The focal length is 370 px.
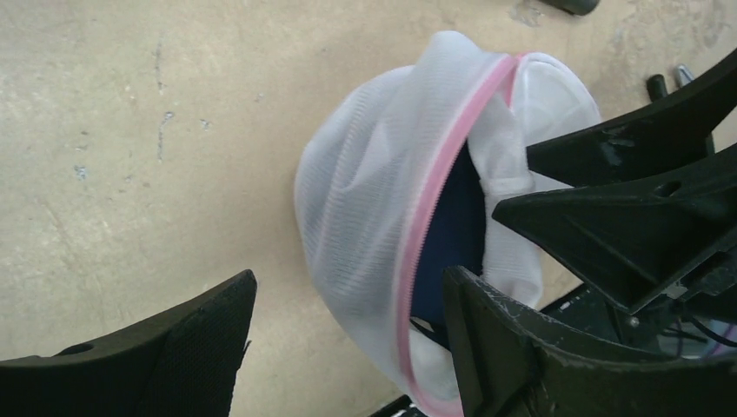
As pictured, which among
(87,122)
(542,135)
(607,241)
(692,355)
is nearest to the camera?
(607,241)

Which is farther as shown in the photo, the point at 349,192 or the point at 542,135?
the point at 542,135

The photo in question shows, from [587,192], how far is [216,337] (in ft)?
0.53

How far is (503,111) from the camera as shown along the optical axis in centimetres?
21.3

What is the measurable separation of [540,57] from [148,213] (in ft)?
1.00

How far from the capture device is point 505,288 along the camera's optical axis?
21.7cm

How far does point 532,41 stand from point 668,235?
22.1cm

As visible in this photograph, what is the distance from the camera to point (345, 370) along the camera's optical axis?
0.27 m

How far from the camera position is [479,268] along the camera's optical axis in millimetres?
224

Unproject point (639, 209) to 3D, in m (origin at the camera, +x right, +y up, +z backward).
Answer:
(0.112, 0.001, -0.156)

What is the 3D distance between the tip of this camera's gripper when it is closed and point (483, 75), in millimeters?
98

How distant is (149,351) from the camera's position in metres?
0.08

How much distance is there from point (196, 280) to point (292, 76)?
143 mm

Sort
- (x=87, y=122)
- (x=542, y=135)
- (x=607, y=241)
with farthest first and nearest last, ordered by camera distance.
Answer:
(x=542, y=135) > (x=87, y=122) > (x=607, y=241)

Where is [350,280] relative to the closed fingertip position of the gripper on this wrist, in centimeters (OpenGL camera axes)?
(-0.2, -0.5, -1.4)

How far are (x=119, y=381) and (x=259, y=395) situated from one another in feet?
0.66

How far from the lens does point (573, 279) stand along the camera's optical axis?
34.3cm

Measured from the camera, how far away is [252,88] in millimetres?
235

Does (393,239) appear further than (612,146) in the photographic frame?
No

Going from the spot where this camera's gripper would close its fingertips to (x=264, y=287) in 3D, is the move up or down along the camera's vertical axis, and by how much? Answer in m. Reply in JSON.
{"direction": "down", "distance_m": 0.024}

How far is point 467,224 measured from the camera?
0.22 metres

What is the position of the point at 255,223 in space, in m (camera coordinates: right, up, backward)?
(-0.076, -0.007, -0.239)

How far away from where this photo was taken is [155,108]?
216 mm

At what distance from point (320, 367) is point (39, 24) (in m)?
0.26

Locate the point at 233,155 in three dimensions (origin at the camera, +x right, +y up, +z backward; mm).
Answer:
(-88, 36, -233)

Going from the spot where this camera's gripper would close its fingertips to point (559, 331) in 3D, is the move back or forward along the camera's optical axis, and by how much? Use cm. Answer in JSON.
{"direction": "back", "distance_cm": 6.5}

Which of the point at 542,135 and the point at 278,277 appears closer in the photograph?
the point at 278,277
